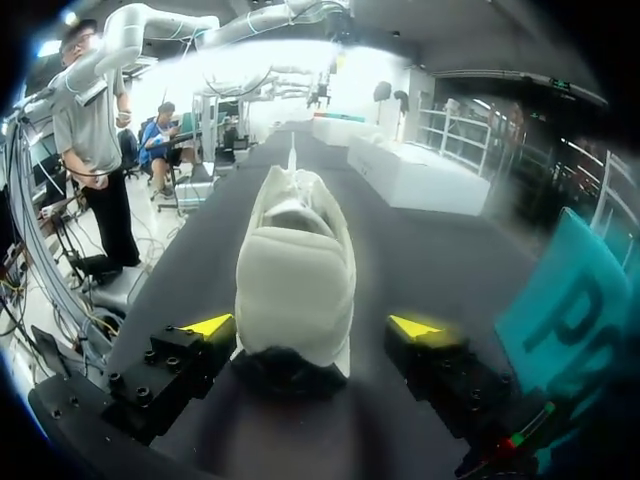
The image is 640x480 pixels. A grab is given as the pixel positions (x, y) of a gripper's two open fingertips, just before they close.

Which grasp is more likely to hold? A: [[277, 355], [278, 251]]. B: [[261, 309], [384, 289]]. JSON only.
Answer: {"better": "A", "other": "slips"}

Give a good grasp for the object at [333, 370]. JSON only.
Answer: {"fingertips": [[213, 275], [384, 297]]}

